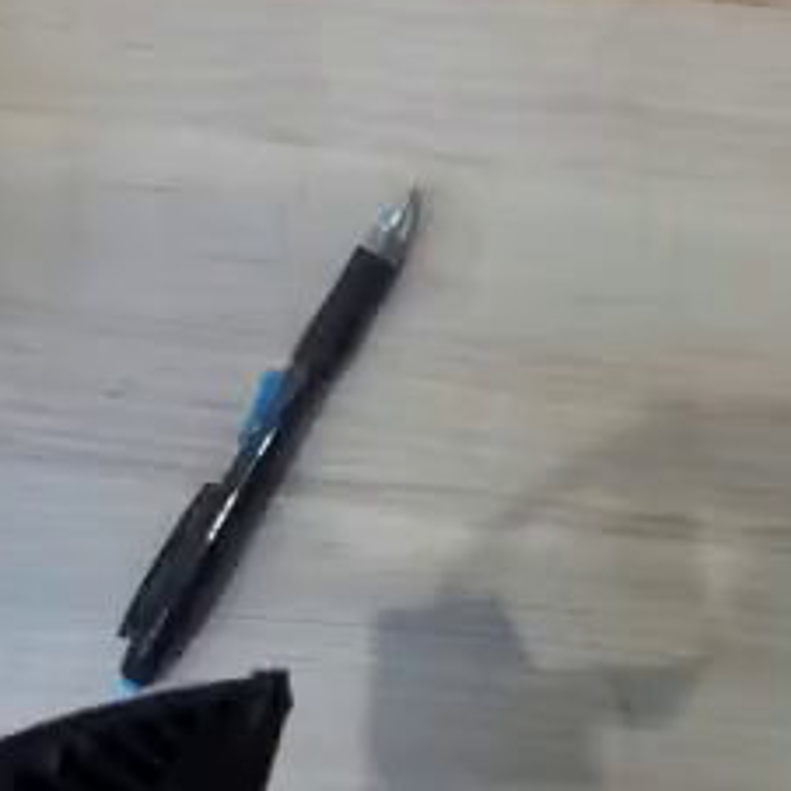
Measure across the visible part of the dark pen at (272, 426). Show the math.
Physical size ≈ 14.3 cm
Opposite edges: (127, 681), (399, 204)
Size in the image = √((399 − 127)² + (681 − 204)²) = 549 px
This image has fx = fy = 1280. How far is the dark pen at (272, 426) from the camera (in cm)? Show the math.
Distance from the camera = focal length × physical size / size in the image = 1280 × 14.3 / 549 = 33.3 cm
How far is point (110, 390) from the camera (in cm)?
33.7
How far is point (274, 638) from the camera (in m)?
0.339
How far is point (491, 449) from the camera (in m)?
0.334
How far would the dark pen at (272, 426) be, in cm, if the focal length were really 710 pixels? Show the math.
Distance from the camera = focal length × physical size / size in the image = 710 × 14.3 / 549 = 18.5 cm
